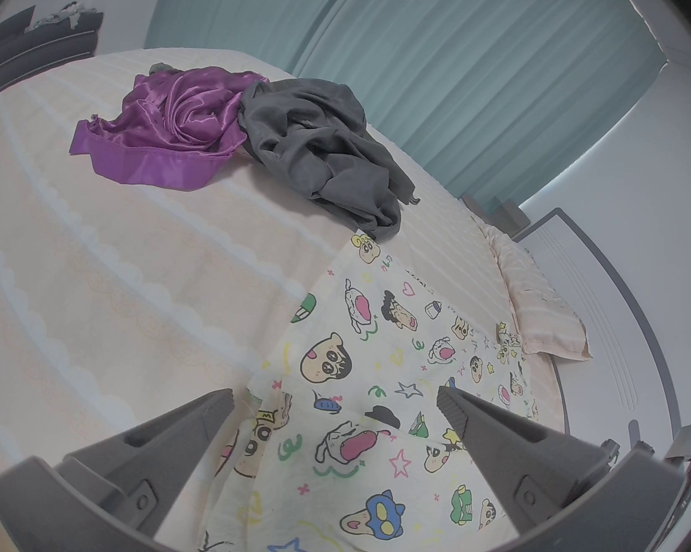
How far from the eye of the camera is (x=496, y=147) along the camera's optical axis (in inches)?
44.66

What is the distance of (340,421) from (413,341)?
144 mm

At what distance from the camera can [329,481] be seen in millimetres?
108

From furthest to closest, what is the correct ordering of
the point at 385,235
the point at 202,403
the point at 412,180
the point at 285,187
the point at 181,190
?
the point at 412,180, the point at 385,235, the point at 285,187, the point at 181,190, the point at 202,403

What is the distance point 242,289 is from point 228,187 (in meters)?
0.14

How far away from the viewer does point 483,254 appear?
0.74 m

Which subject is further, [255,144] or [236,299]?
[255,144]

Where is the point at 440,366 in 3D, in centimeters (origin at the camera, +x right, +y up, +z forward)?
(12.1, -11.3, 24.9)

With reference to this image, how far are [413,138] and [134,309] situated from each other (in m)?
1.55

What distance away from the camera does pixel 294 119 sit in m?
0.25

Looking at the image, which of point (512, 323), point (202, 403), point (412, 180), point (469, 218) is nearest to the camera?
point (202, 403)

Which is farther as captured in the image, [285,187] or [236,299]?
[285,187]

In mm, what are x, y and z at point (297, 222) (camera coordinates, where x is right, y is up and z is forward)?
(-57, 64, 252)

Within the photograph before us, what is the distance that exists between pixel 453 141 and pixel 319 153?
136.2 cm

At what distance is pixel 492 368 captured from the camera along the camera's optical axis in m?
0.33

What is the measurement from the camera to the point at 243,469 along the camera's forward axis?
89 millimetres

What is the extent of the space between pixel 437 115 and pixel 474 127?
0.25m

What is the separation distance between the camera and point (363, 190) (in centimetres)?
26.4

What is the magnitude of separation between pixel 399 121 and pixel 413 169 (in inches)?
24.39

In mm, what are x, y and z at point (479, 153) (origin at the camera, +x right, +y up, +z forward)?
(884, 811, 1194)

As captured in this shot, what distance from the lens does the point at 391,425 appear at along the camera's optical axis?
159 mm

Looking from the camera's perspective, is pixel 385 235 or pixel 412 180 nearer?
pixel 385 235

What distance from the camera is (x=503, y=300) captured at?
23.38 inches
